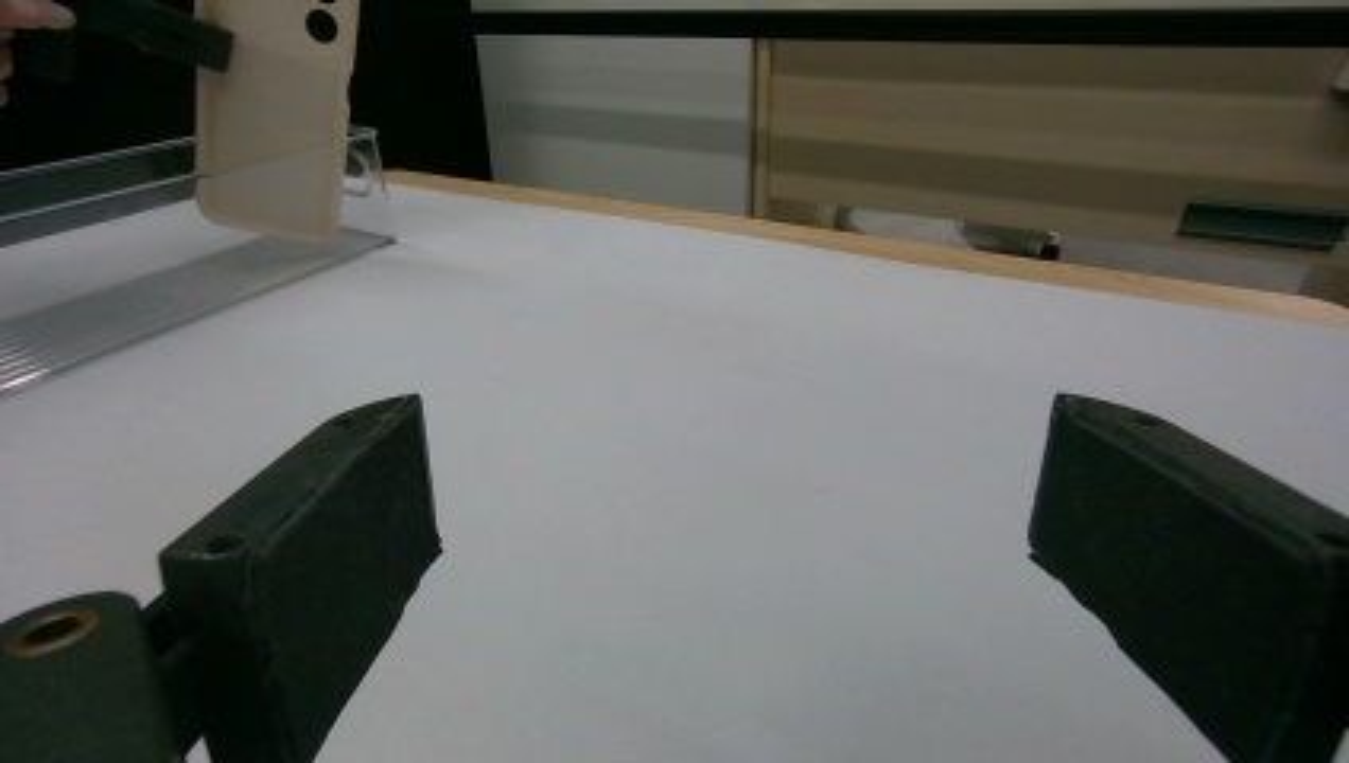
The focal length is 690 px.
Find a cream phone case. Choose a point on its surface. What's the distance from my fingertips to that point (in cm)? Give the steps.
Where the fingertips would meet: pixel (728, 421), depth ≈ 11.2 cm
Cream phone case: pixel (275, 109), depth ≈ 40.1 cm
Ahead = object depth - fingertip depth = 40.1 - 11.2 = 28.9 cm
Right of the fingertips ≈ -24.1 cm
Down from the fingertips ≈ -16.5 cm
Total distance = √(ahead² + right² + down²) = √(28.9² + (-24.1)² + (-16.5)²) = 41.1 cm
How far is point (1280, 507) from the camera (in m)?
0.069
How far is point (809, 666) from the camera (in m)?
0.180
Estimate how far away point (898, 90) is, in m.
1.325
